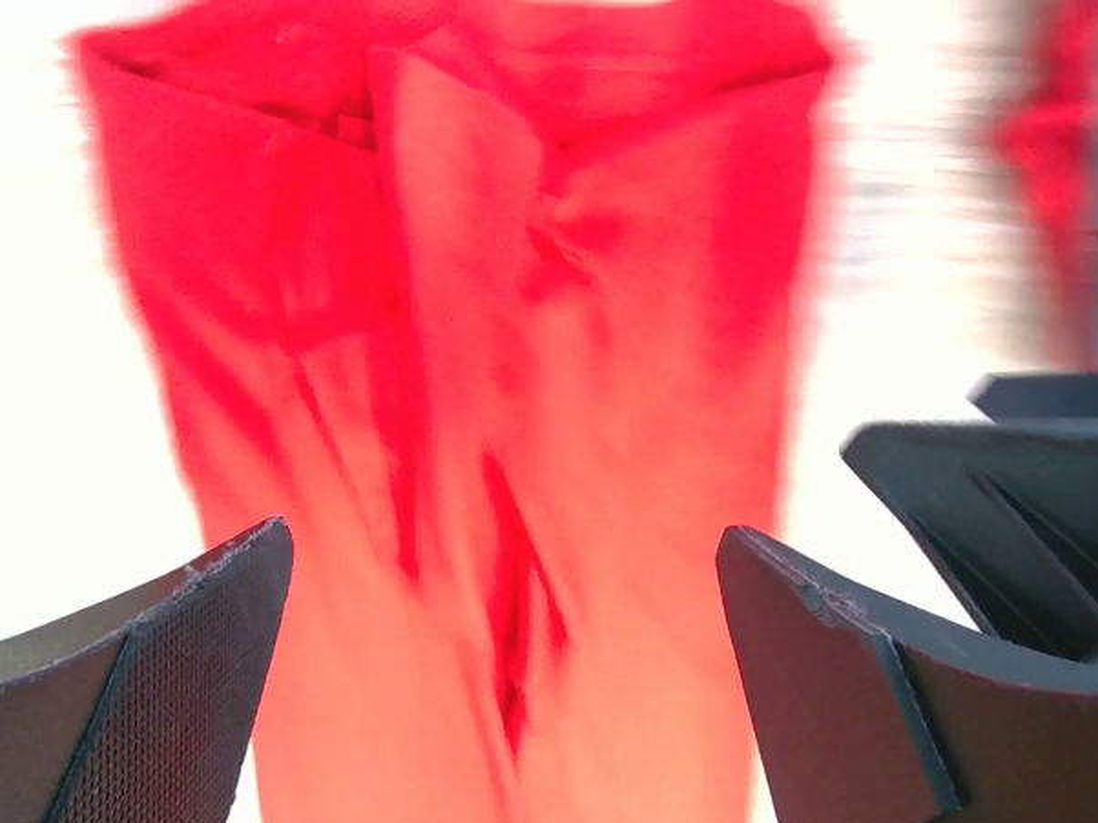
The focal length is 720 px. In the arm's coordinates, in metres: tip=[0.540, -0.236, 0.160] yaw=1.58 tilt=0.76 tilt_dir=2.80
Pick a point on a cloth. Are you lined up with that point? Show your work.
Cloth: at (458, 256)
Where the gripper would land if it went straight down: (401, 428)
Offset right in the image ≈ 0.023 m
Offset up in the image ≈ 0.065 m
Image right, in the arm's axes = (cos(yaw), sin(yaw)) = (cos(1.58), sin(1.58)) = (-0.009, 1.000)
Image up, in the arm's axes = (-sin(yaw), cos(yaw)) = (-1.000, -0.009)
Move = offset right × image right + offset up × image up = 0.023 × (-0.009, 1.000) + 0.065 × (-1.000, -0.009) = (-0.065, 0.022) m
Goal = tip + move = (0.540, -0.236) + (-0.065, 0.022) = (0.475, -0.214) m
Distance to move = √((-0.065)² + 0.022²) = 0.069 m
Lined up (within 0.02 m)? 0.069 ≥ 0.02, so no
